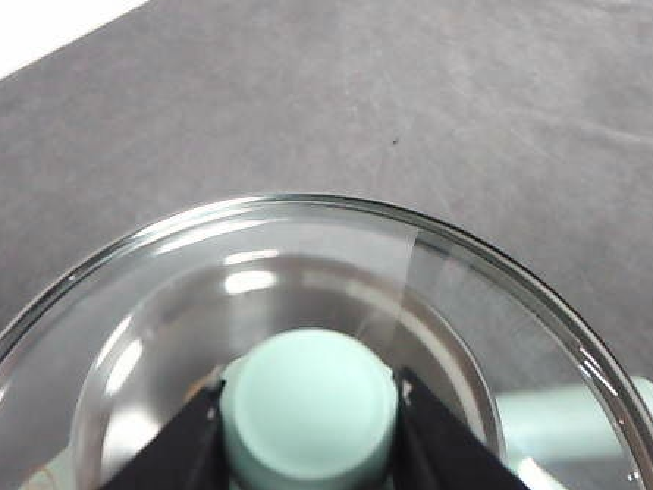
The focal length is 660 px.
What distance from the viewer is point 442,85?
591 mm

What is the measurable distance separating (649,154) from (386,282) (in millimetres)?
463

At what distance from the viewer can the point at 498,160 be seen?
539mm

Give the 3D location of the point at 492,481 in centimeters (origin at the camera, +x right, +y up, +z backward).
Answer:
(2.1, -2.9, -8.4)

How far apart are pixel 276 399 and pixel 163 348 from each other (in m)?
0.065

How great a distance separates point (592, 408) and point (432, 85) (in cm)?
46.6

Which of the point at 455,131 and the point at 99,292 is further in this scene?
the point at 455,131

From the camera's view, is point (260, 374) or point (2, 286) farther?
point (2, 286)

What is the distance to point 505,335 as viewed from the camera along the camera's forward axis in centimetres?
17.3

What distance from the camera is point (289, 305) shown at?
176 mm

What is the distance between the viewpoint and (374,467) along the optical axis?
10.4cm

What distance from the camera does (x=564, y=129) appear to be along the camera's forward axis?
1.864 ft

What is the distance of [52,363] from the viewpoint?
15.6cm

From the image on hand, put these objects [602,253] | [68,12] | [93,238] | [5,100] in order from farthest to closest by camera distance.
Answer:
[68,12] → [5,100] → [602,253] → [93,238]

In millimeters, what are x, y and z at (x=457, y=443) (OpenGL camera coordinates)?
(18, -28, -93)

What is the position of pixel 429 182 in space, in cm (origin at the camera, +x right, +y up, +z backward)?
(8.0, 4.9, -51.8)

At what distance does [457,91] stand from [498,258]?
17.21 inches

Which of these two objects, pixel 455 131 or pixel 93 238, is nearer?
pixel 93 238

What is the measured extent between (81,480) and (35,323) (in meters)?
0.039

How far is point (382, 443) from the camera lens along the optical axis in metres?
0.104

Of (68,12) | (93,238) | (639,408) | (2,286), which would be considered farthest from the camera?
(68,12)

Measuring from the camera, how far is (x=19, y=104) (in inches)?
20.85
